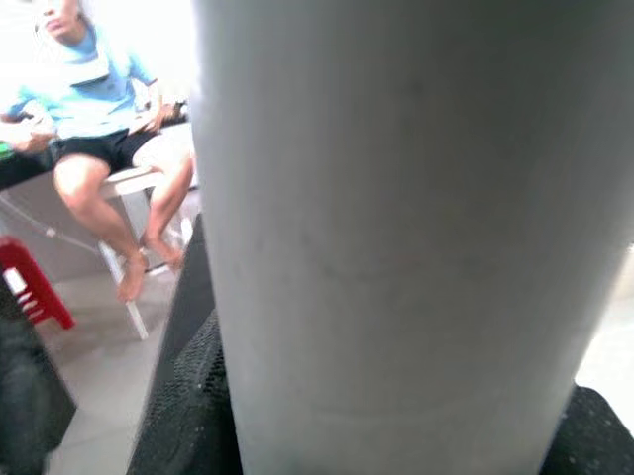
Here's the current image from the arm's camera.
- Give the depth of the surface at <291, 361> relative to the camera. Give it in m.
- 0.054 m, roughly.
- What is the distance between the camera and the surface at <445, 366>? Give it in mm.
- About 51 mm.
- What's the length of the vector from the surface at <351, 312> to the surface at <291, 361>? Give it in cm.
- 1.2 cm
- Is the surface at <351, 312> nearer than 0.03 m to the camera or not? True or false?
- false
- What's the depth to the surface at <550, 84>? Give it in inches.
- Roughly 1.5 in.
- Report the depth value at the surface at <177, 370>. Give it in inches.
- Roughly 2.5 in.
